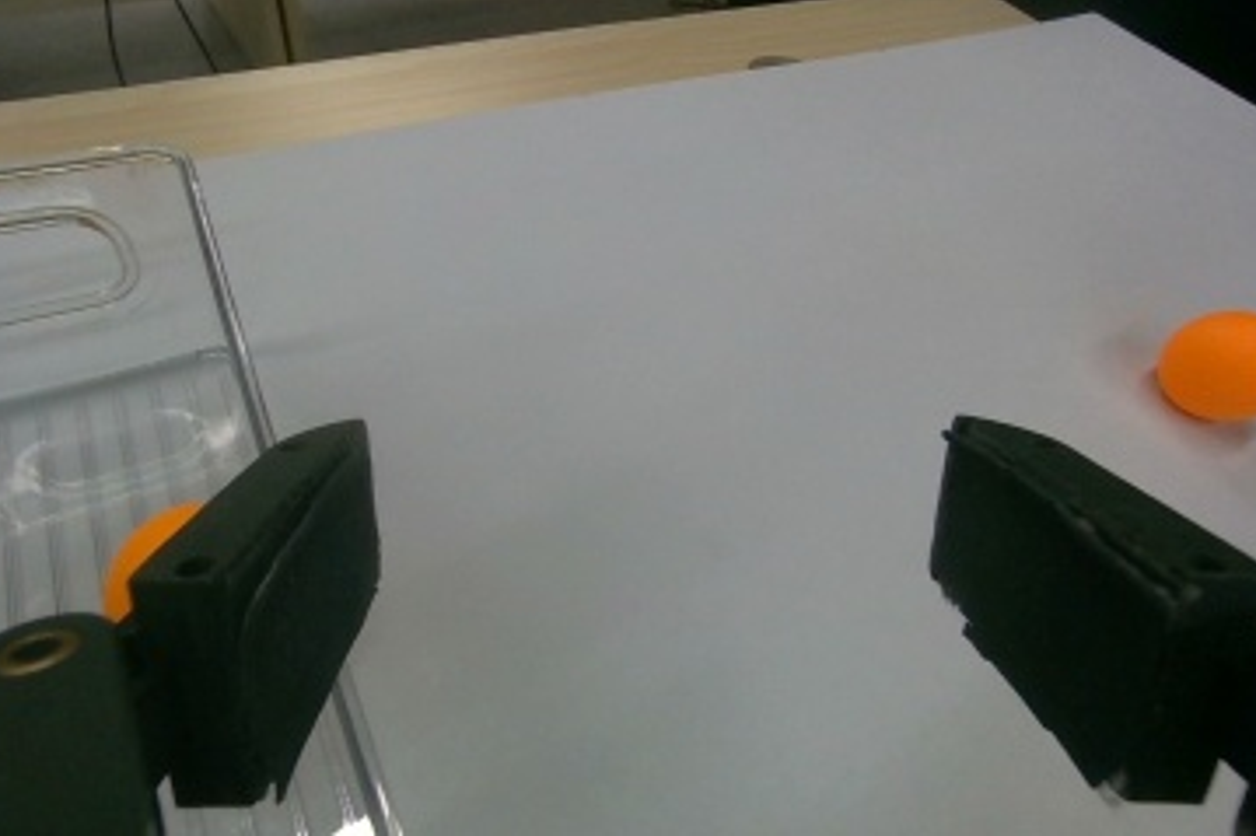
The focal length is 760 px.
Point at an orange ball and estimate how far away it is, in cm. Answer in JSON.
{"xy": [1233, 355], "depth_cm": 26.2}
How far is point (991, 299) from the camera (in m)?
0.313
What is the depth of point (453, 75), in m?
0.402
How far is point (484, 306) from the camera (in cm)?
27.3
